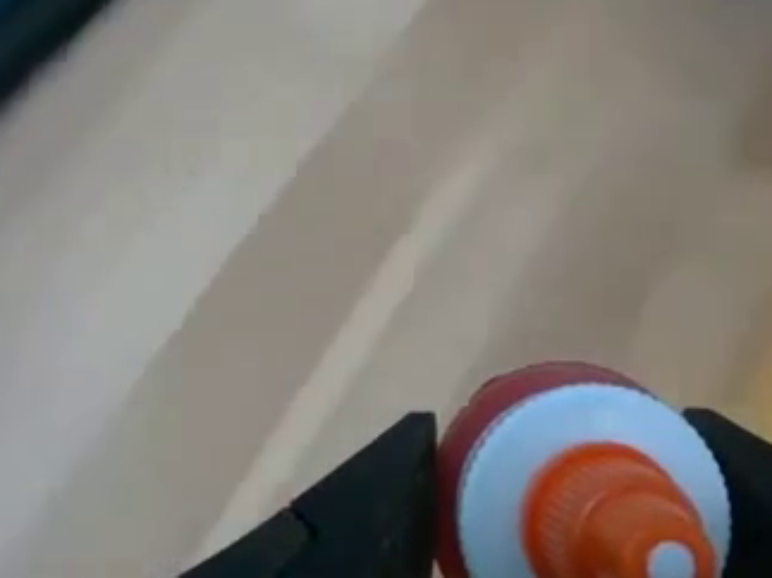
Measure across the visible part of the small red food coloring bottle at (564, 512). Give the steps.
Actual span ≈ 3.0 cm
Endpoints: (438, 512), (727, 512)
Span in pixels = 727 - 438 = 289 px
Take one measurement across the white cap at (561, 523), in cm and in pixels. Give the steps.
Actual span ≈ 2.8 cm
Endpoints: (455, 523), (730, 523)
Span in pixels = 730 - 455 = 275 px
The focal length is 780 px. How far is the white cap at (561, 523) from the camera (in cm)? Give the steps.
Depth = focal length × actual span / span in pixels = 780 × 2.8 / 275 = 7.9 cm
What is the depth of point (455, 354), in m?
0.280
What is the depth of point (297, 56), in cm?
31.8
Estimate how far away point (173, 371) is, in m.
0.259
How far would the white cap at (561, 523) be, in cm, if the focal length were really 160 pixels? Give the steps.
Depth = focal length × actual span / span in pixels = 160 × 2.8 / 275 = 1.6 cm
